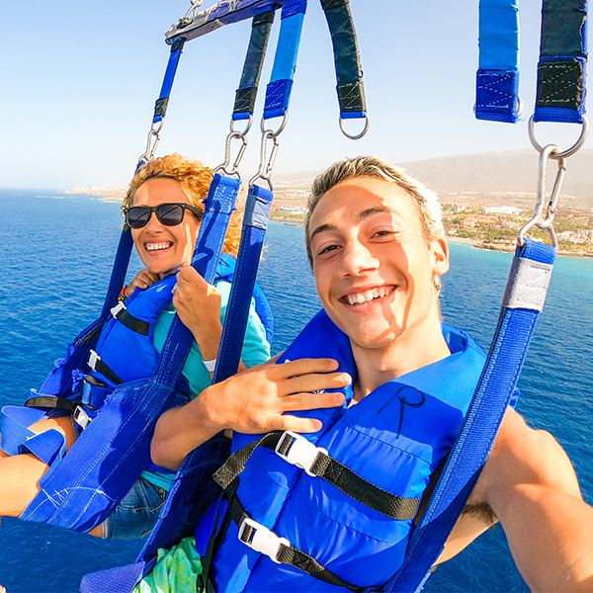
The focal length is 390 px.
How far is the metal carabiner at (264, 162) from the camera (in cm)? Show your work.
Edge pixels: (271, 130), (251, 188)
Real size ~ 8.1 cm
Size in pixels = sqrt((271 - 251)**2 + (188 - 130)**2) = 61 px
Depth = focal length * real size / size in pixels = 390 * 8.1 / 61 = 51.8 cm
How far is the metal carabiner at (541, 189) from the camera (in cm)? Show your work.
Edge pixels: (555, 145), (519, 245)
Real size ~ 7.7 cm
Size in pixels = sqrt((555 - 519)**2 + (245 - 145)**2) = 106 px
Depth = focal length * real size / size in pixels = 390 * 7.7 / 106 = 28.3 cm
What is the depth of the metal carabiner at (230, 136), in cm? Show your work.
Edge pixels: (251, 113), (237, 178)
Real size ~ 9.6 cm
Size in pixels = sqrt((251 - 237)**2 + (178 - 113)**2) = 66 px
Depth = focal length * real size / size in pixels = 390 * 9.6 / 66 = 56.7 cm
